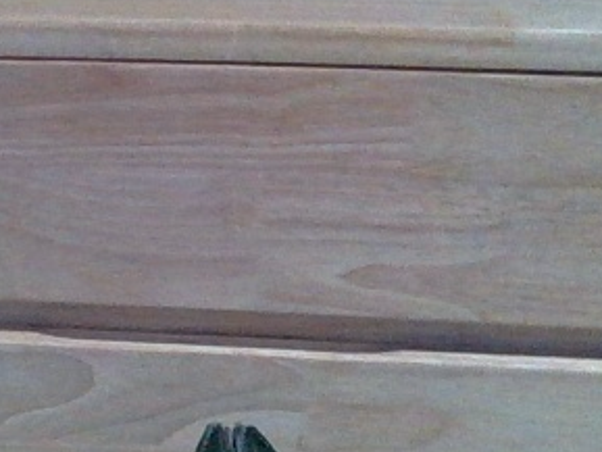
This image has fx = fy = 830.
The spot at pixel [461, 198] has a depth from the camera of 40.4 centimeters.
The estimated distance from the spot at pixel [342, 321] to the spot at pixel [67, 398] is 16.1 centimeters.
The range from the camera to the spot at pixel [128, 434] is 47.2 centimeters.
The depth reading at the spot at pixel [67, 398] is 45.6 centimeters.
